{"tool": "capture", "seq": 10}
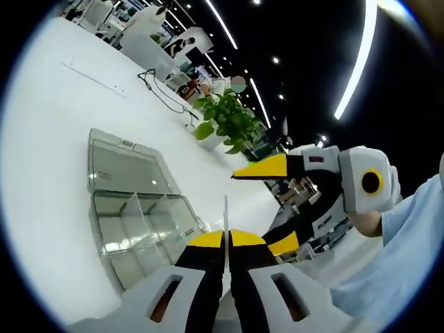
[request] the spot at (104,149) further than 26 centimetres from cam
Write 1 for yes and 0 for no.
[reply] 0
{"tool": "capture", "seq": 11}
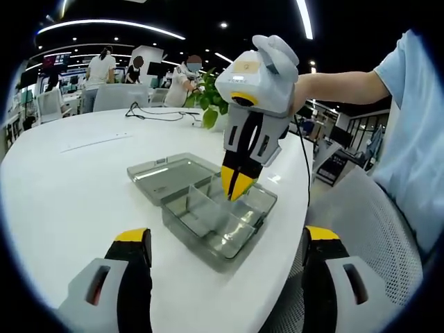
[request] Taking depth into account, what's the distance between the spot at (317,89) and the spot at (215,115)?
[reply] 52.4 centimetres
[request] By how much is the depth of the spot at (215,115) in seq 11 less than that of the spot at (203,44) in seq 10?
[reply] 306.6 centimetres
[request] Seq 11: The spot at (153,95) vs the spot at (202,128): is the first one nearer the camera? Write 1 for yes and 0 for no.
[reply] 0
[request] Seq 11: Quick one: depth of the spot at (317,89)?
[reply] 18.0 centimetres
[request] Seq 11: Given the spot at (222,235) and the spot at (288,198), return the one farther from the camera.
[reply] the spot at (288,198)
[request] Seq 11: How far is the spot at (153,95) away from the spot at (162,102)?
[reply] 31.1 centimetres
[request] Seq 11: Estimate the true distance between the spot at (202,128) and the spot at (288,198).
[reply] 55.4 centimetres
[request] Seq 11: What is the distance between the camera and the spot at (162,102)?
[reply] 274.2 centimetres
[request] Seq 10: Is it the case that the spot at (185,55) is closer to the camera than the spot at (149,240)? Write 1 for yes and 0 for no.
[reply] 0
